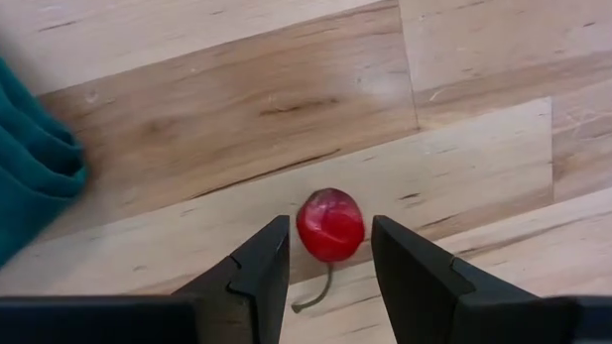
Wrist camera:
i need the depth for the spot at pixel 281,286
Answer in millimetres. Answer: approximately 85 millimetres
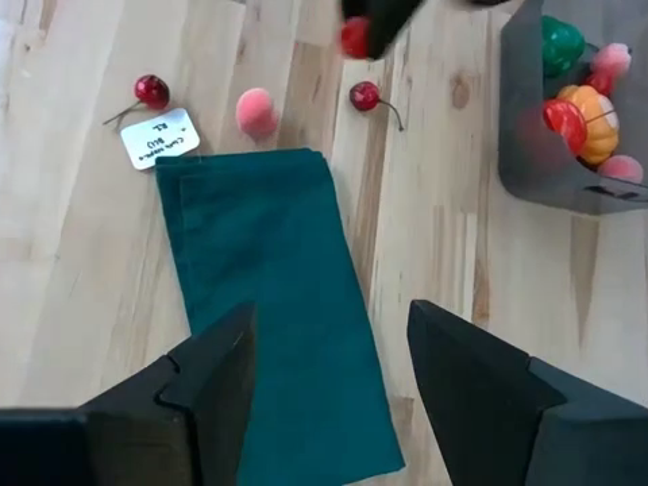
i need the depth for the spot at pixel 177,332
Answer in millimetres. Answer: approximately 292 millimetres
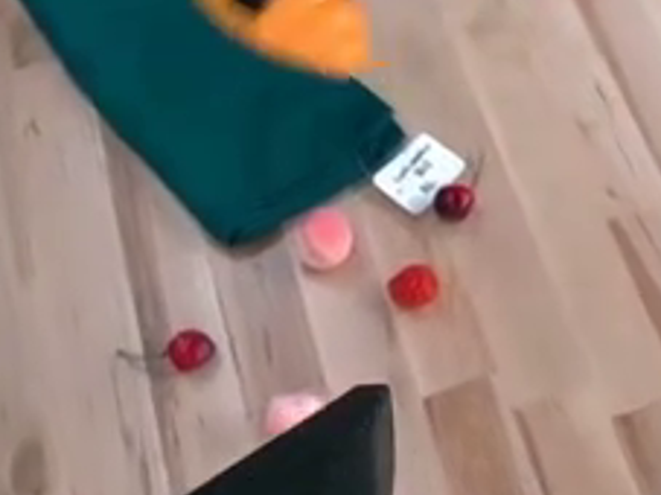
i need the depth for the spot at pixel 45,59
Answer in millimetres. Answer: approximately 647 millimetres
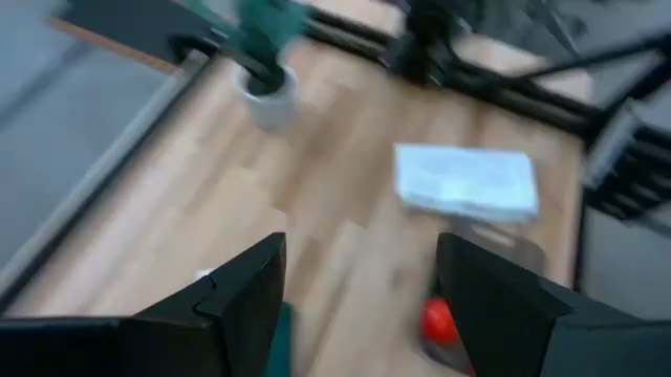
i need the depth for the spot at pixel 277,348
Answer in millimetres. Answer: approximately 451 millimetres
